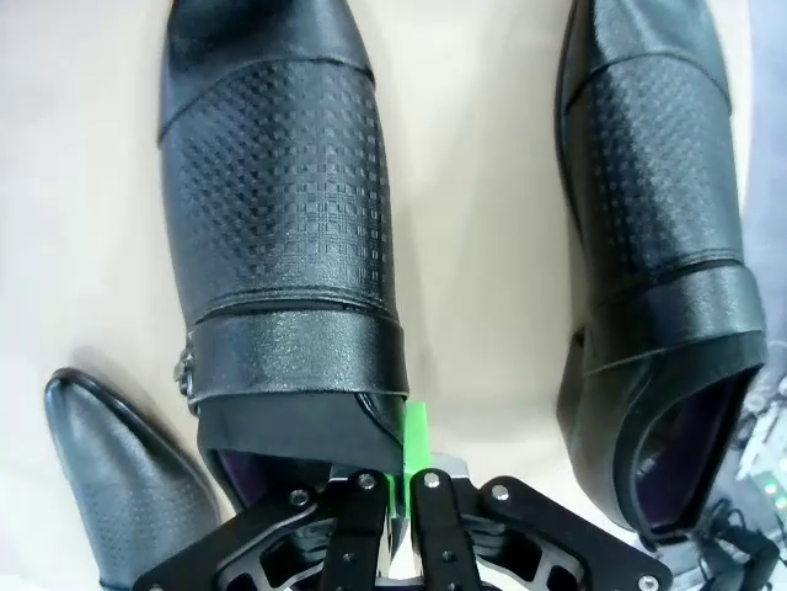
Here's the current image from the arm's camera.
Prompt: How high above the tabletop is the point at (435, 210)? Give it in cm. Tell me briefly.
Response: Its height is 0.0 cm.

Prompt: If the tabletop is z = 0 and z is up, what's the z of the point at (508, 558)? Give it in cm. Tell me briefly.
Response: Its height is 12.6 cm.

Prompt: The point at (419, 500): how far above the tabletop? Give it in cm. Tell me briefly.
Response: Its height is 11.6 cm.

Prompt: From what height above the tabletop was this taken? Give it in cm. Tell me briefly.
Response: It's 18.1 cm up.

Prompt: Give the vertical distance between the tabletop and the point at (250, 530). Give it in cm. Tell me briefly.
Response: It's 12.5 cm up.

